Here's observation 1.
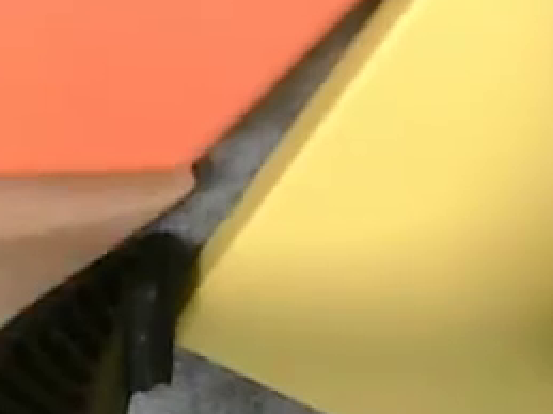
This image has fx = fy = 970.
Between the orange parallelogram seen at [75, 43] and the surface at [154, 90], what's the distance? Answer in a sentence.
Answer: distance from the orange parallelogram seen at [75, 43] to the surface at [154, 90] is roughly 0.9 cm
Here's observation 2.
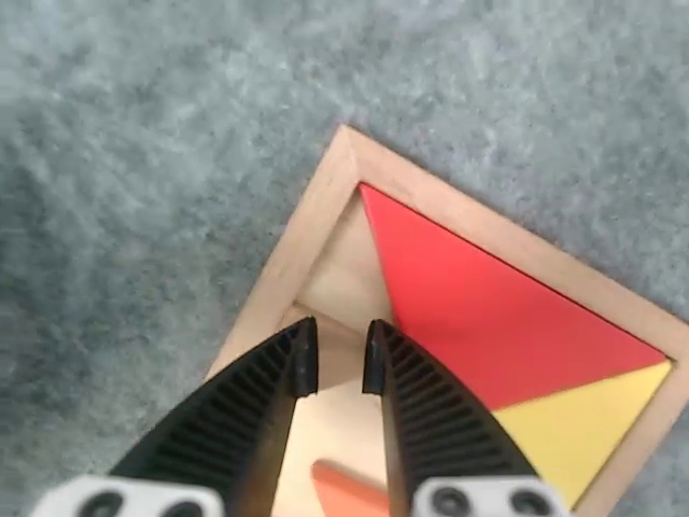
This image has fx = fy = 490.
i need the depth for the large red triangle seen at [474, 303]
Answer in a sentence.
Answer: The camera is separated from the large red triangle seen at [474, 303] by 12.9 cm.
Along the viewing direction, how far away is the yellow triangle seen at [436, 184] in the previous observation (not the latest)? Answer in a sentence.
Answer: Along the camera's viewing axis, the yellow triangle seen at [436, 184] in the previous observation (not the latest) is 10.3 cm out.
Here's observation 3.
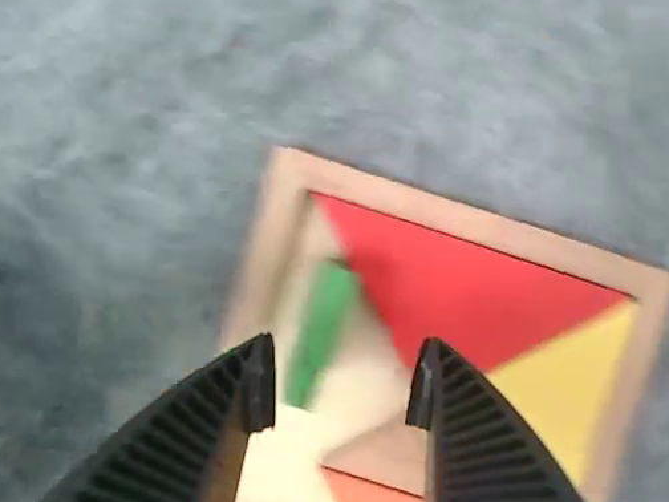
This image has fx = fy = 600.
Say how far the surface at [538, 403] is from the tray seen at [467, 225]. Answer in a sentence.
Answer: distance from the surface at [538, 403] to the tray seen at [467, 225] is roughly 5.5 cm
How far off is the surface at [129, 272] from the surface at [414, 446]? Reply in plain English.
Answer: Straight-line distance, the surface at [414, 446] to the surface at [129, 272]: 9.8 cm.
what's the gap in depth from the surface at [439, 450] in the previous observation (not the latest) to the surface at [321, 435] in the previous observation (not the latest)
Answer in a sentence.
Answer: Taking the surface at [439, 450] in the previous observation (not the latest) as the reference, the surface at [321, 435] in the previous observation (not the latest) is farther away by 5.5 cm.
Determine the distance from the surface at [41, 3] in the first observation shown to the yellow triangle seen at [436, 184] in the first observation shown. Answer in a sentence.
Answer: A straight line from the surface at [41, 3] in the first observation shown to the yellow triangle seen at [436, 184] in the first observation shown would be 4.5 cm long.
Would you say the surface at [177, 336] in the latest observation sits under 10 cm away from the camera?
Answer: No.
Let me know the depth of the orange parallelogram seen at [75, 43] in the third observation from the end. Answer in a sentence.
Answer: The range from the camera to the orange parallelogram seen at [75, 43] in the third observation from the end is 9.0 cm.
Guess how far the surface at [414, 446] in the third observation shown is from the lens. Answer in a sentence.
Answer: In camera coordinates, the surface at [414, 446] in the third observation shown has a depth of 17.8 cm.
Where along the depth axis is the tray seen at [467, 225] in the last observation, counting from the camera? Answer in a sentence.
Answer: Measured from the camera, the tray seen at [467, 225] in the last observation is 17.6 cm away.
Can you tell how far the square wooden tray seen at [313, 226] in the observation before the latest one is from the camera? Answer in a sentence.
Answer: The range from the camera to the square wooden tray seen at [313, 226] in the observation before the latest one is 12.6 cm.
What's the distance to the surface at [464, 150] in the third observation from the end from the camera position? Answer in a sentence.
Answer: The z-distance from the camera to the surface at [464, 150] in the third observation from the end is 10.1 cm.
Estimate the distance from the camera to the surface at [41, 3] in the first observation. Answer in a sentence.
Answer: Relative to the camera, the surface at [41, 3] in the first observation sits at a depth of 8.8 cm.
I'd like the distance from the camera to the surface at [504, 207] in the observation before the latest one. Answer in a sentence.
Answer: The surface at [504, 207] in the observation before the latest one is at a depth of 12.9 cm.
